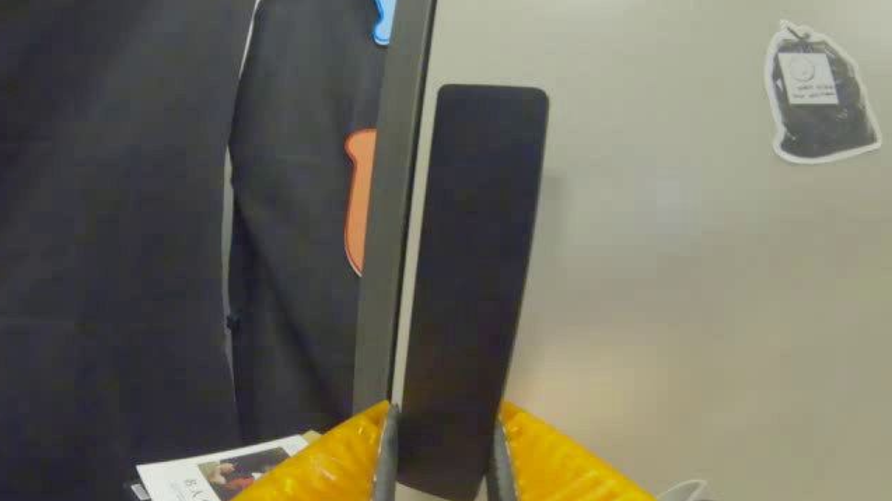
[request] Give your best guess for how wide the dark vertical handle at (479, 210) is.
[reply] 30 mm
